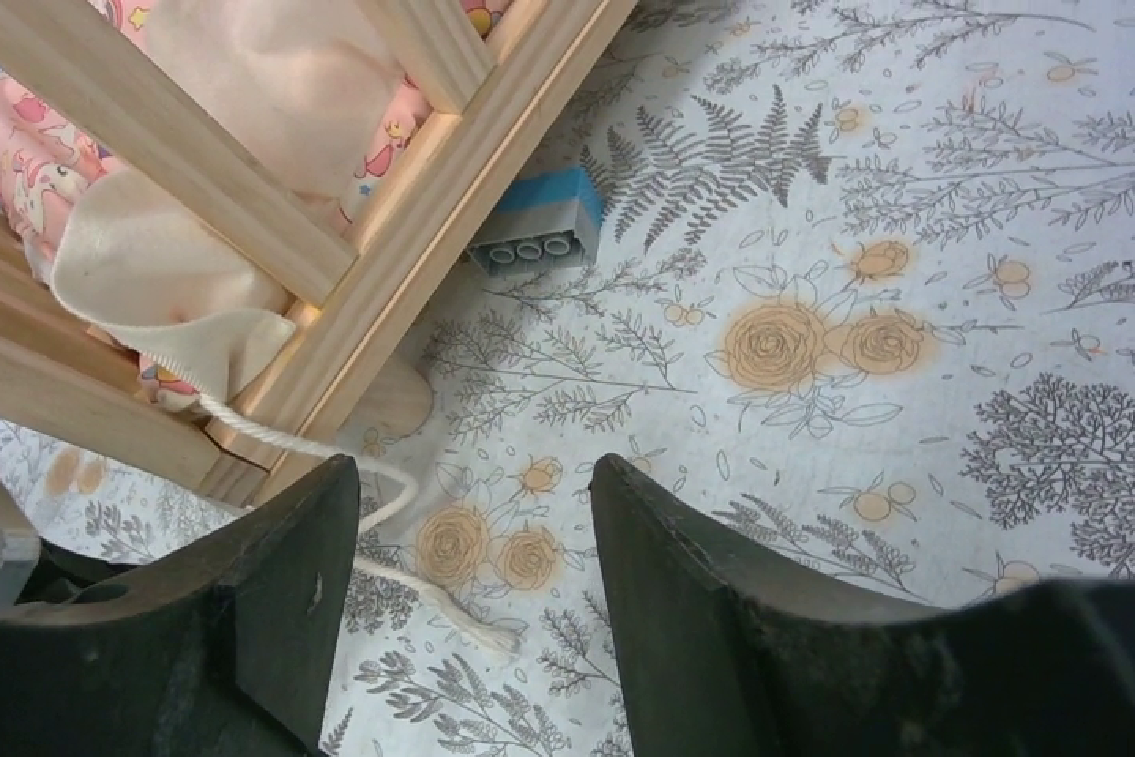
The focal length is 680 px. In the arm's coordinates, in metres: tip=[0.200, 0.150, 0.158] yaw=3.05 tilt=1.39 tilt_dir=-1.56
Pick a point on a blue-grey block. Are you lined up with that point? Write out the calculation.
Blue-grey block: pixel (532, 221)
Going straight down, the gripper lands at: (668, 595)
Error right in the image: about -0.036 m
Error up in the image: about 0.182 m
Image right, in the arm's axes = (cos(yaw), sin(yaw)) = (cos(3.05), sin(3.05)) = (-0.996, 0.091)
Image up, in the arm's axes = (-sin(yaw), cos(yaw)) = (-0.091, -0.996)
Move = error right * image right + error up * image up = -0.036 * (-0.996, 0.091) + 0.182 * (-0.091, -0.996) = (0.019, -0.185) m
Target = tip + move = (0.200, 0.150) + (0.019, -0.185) = (0.219, -0.035) m
Distance to move = sqrt(0.019^2 + (-0.185)^2) = 0.186 m
Lined up (within 0.02 m)? 0.186 >= 0.02, so no
